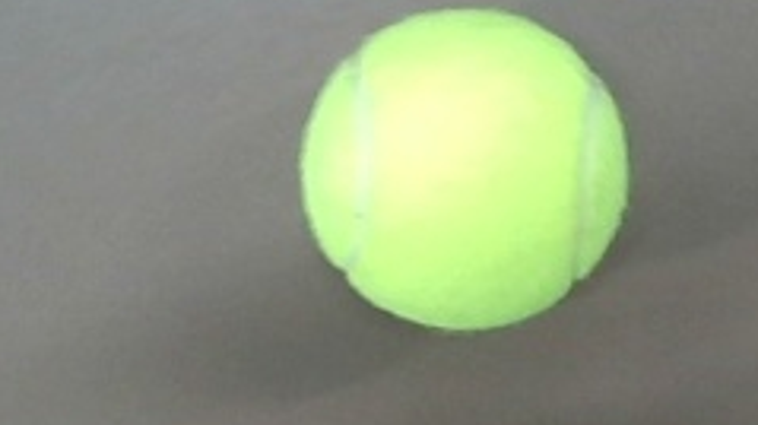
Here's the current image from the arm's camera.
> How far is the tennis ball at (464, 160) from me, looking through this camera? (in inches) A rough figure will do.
Seen from the camera, the tennis ball at (464, 160) lies at a depth of 8 in.
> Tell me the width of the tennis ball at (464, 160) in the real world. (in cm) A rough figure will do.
The real-world width of the tennis ball at (464, 160) is close to 5 cm.
